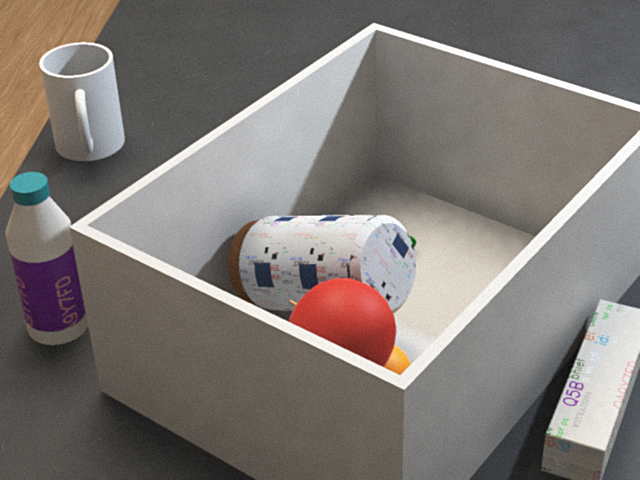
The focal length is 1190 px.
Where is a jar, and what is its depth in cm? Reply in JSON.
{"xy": [318, 255], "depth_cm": 95.7}
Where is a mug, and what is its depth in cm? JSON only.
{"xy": [83, 101], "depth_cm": 120.5}
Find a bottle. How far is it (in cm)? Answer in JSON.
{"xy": [44, 263], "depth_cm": 98.5}
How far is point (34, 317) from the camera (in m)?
1.02
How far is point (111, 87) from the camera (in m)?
1.25
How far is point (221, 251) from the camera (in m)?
1.05
